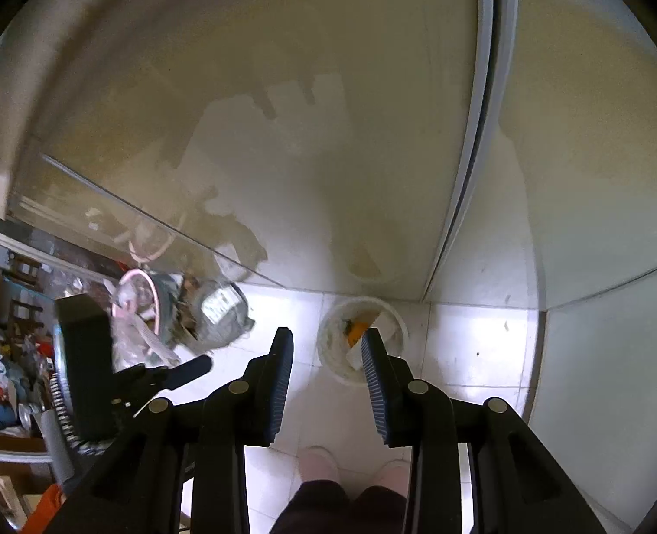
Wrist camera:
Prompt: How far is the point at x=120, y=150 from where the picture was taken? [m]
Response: 0.132 m

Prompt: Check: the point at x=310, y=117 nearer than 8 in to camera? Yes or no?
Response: yes

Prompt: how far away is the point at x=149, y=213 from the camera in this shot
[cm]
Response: 26.0 cm

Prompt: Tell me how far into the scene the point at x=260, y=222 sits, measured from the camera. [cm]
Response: 25.6 cm

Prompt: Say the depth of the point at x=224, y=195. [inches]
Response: 8.0 in

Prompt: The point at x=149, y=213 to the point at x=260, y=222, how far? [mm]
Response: 145 mm

